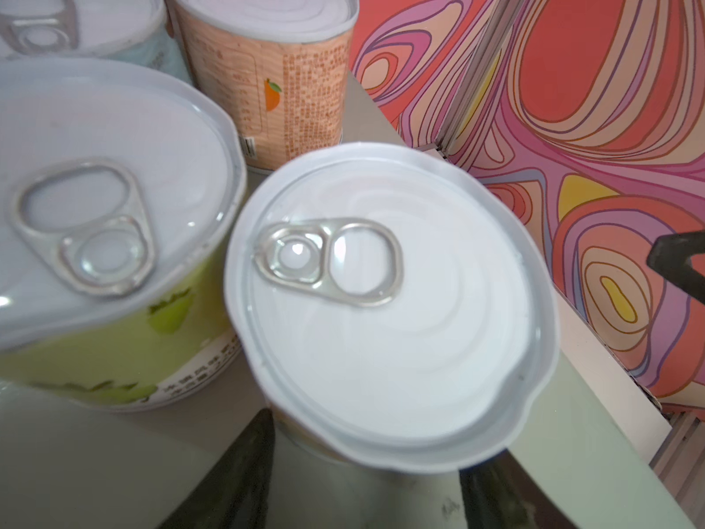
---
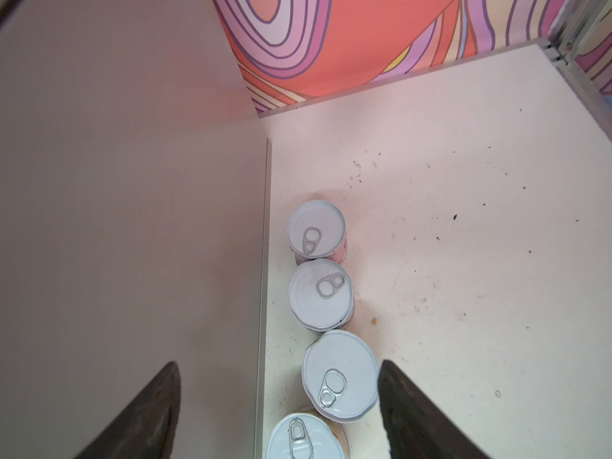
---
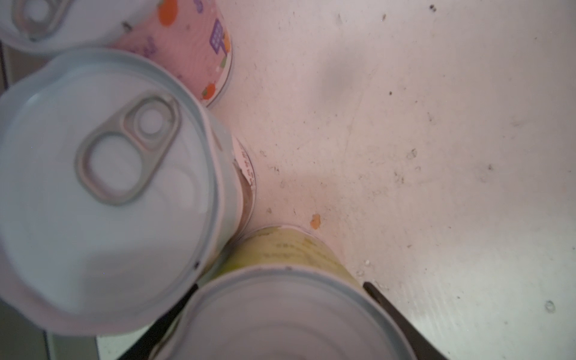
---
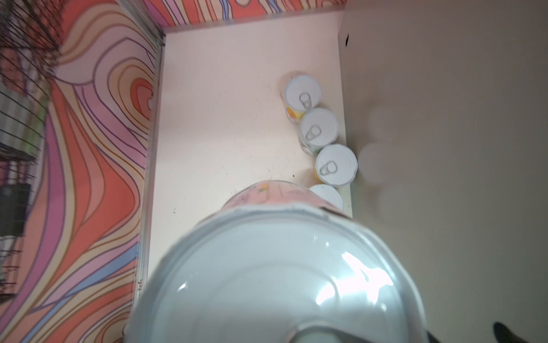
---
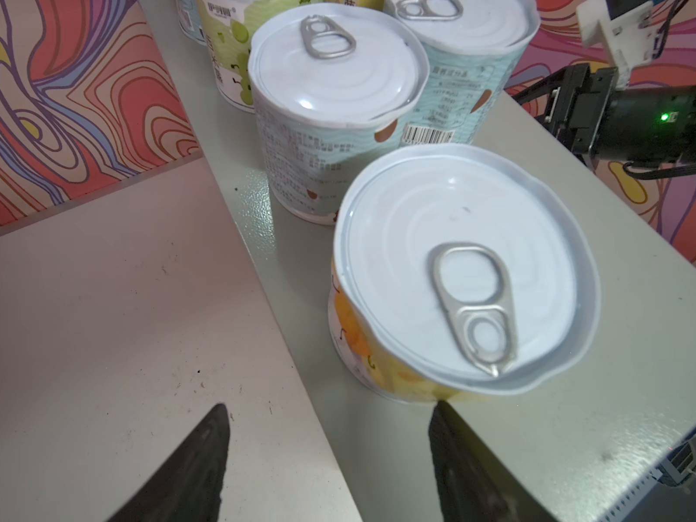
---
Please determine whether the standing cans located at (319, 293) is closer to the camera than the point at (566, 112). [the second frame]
Yes.

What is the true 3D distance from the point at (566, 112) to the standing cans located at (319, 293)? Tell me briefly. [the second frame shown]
16.4 inches

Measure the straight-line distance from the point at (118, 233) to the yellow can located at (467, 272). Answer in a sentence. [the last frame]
It's about 25.0 inches.

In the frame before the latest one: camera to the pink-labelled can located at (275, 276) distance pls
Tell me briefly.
Roughly 2.6 inches from the viewpoint.

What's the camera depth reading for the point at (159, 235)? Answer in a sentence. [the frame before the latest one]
It's 16.8 inches away.

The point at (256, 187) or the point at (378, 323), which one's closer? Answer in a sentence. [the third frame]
It's the point at (378, 323).

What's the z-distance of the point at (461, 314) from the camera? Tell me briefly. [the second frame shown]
12.5 inches.

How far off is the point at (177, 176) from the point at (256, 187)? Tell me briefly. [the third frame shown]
Straight line: 2.4 inches.

